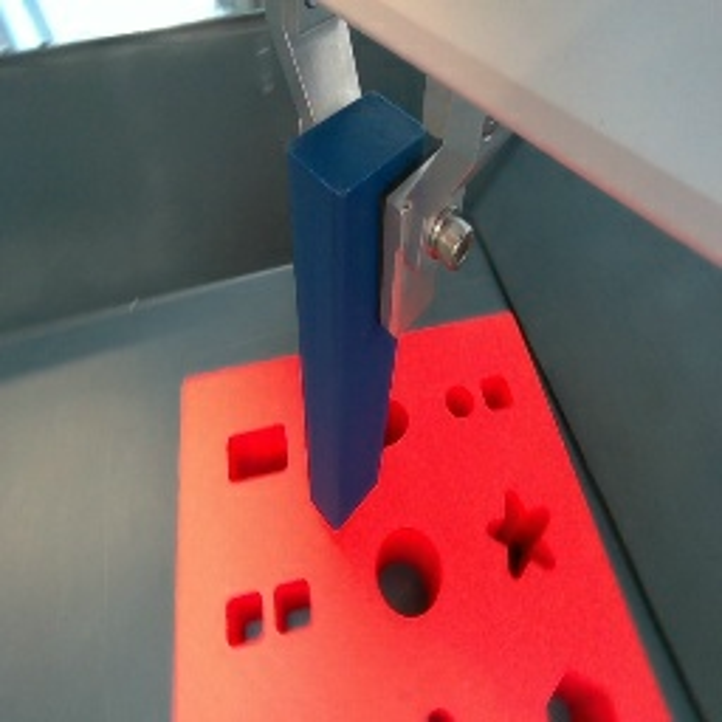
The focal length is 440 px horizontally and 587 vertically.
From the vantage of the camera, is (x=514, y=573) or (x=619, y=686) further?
(x=514, y=573)

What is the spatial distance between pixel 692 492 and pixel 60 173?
1.475 feet

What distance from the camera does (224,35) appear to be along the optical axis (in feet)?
1.002

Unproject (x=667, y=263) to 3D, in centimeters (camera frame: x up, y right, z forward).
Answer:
(4.9, 21.0, 29.1)

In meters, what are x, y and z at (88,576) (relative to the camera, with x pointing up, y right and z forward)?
(-0.104, -0.169, 0.280)

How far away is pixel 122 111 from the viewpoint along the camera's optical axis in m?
0.309

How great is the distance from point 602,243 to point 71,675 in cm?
41.2

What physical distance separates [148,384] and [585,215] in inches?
13.94

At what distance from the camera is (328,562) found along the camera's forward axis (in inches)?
9.30

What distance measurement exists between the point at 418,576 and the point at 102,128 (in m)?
0.316

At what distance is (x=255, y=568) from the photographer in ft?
0.770

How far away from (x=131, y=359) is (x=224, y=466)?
14.6 centimetres

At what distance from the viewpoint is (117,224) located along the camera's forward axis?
342 millimetres

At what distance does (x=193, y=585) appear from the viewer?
23.1 cm

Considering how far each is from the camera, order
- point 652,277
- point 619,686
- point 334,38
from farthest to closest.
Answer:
point 652,277, point 619,686, point 334,38

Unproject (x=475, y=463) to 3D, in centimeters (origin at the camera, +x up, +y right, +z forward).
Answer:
(-4.6, 7.3, 26.2)

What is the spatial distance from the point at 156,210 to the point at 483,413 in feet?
0.893

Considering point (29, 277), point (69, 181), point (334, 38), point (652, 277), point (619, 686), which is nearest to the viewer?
point (334, 38)

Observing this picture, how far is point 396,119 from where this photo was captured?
122mm

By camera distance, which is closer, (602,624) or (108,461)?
(602,624)

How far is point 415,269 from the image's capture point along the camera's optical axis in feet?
0.422

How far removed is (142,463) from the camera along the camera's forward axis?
31.4 centimetres
